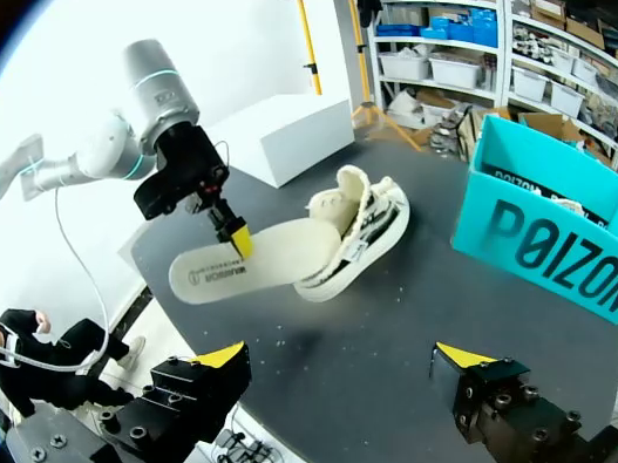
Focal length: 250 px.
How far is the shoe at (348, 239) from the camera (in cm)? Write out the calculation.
Physical size ≈ 13.5 cm
Edges: (310, 201), (372, 263)
Size in the image = √((372 − 310)² + (263 − 201)²) = 88 px
Depth = focal length × physical size / size in the image = 250 × 13.5 / 88 = 38.4 cm
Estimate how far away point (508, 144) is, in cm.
41.5
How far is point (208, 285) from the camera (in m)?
0.257
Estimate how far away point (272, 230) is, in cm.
31.8
